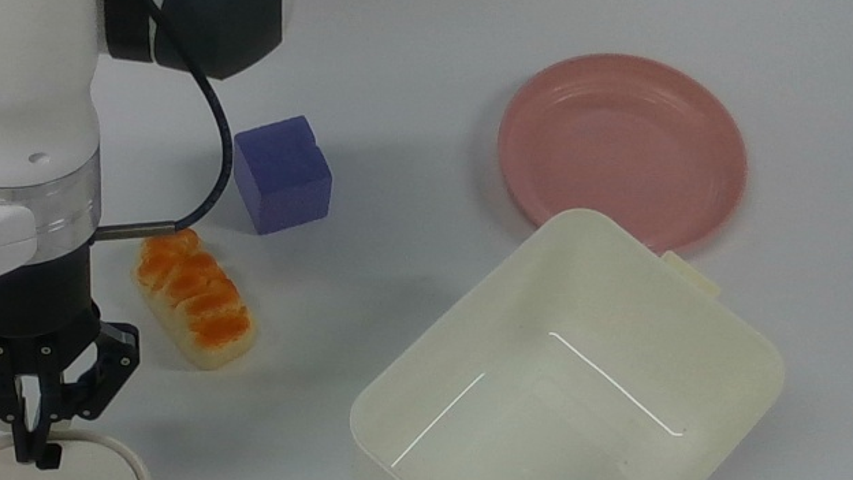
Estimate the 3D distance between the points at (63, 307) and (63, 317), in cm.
0.7
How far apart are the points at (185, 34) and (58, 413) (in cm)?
23.9
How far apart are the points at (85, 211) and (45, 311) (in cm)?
6.2
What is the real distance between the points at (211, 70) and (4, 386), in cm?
21.1
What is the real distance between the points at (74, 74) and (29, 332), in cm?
15.1
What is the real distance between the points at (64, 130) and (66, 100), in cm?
1.7
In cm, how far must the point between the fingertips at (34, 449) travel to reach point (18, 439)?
2.5
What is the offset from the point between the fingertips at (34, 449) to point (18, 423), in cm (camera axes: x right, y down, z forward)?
-0.3, -1.7, -3.4
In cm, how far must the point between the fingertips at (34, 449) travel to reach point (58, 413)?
5.0
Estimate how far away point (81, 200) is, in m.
0.586
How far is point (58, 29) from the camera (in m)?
0.513
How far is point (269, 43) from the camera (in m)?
0.604
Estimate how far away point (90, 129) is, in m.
0.574
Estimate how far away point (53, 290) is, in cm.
61.9
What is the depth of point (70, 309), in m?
0.637
